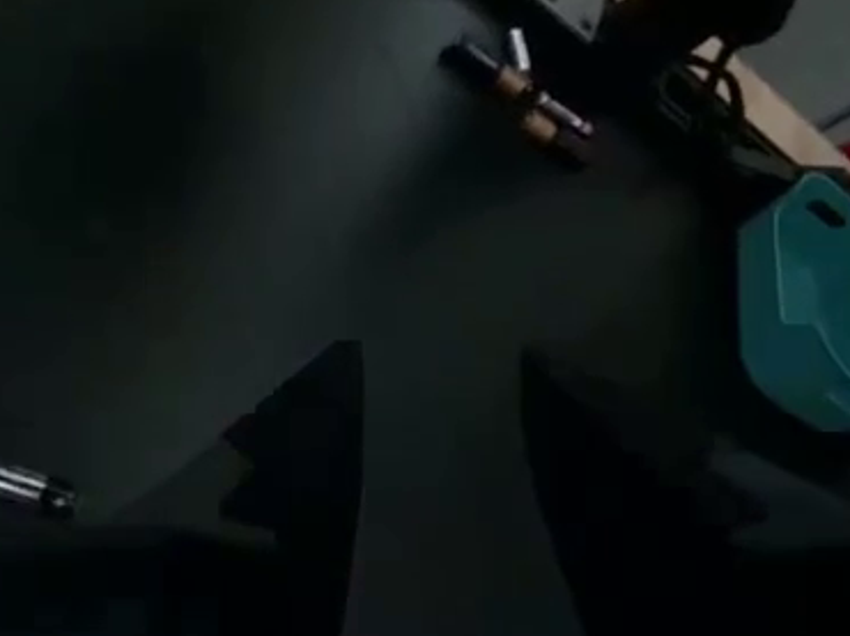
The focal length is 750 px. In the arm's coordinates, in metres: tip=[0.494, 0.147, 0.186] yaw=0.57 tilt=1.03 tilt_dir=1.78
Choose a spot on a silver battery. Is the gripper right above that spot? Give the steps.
Silver battery: pixel (1, 481)
Where the gripper would land: (123, 568)
Gap right in the picture ≈ -0.043 m
Gap up in the picture ≈ 0.019 m
Picture right, in the arm's axes = (cos(yaw), sin(yaw)) = (cos(0.57), sin(0.57)) = (0.842, 0.540)
Picture up, in the arm's axes = (-sin(yaw), cos(yaw)) = (-0.540, 0.842)
Move = gap right × picture right + gap up × picture up = -0.043 × (0.842, 0.540) + 0.019 × (-0.540, 0.842) = (-0.046, -0.007) m
Target = tip + move = (0.494, 0.147) + (-0.046, -0.007) = (0.448, 0.140) m
Distance to move = √((-0.046)² + (-0.007)²) = 0.047 m
Lined up (within 0.02 m)? 0.047 ≥ 0.02, so no
